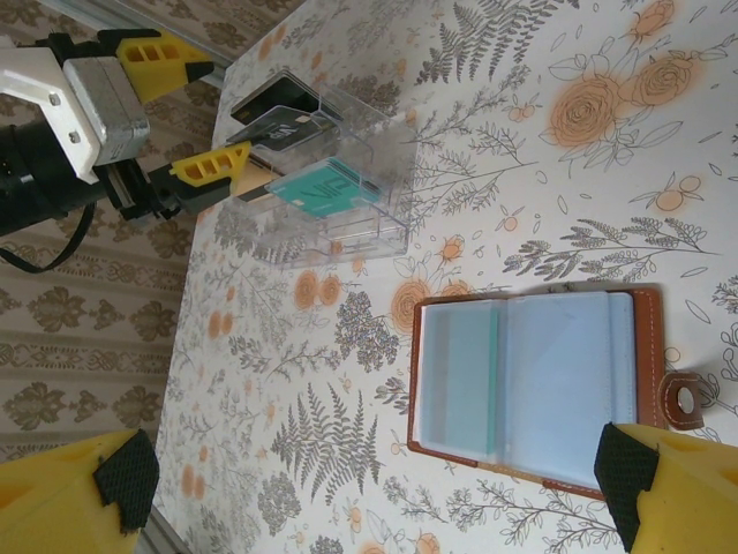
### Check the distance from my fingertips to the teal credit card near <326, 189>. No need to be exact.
~11 in

